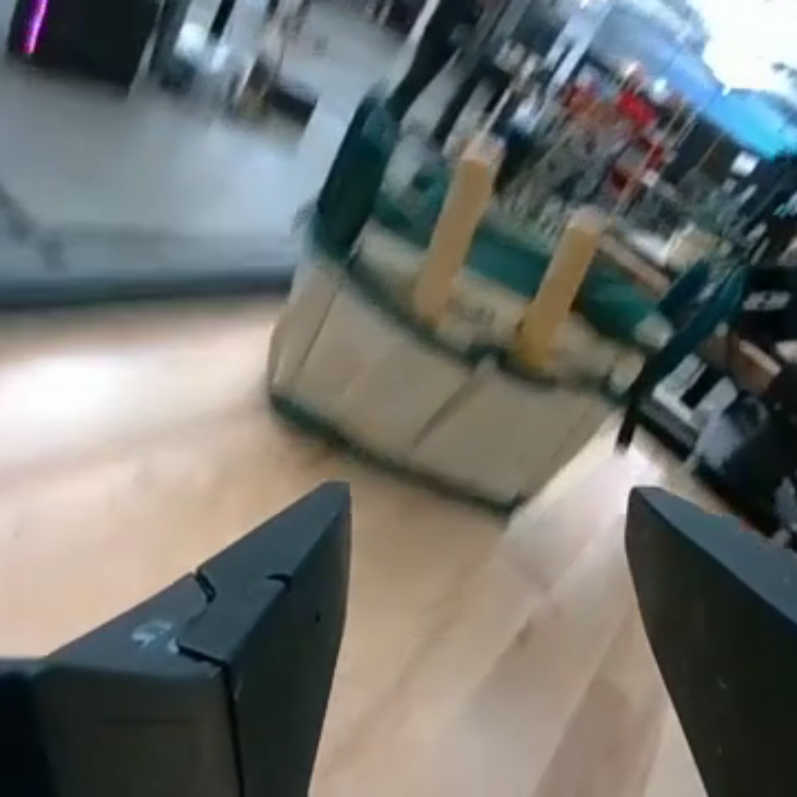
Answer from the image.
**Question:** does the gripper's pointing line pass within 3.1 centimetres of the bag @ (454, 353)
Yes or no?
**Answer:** No

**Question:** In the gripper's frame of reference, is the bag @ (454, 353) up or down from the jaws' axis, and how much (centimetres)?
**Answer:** Shift 4 centimetres down.

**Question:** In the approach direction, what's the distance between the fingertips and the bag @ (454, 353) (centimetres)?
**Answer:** Close to 26 centimetres.

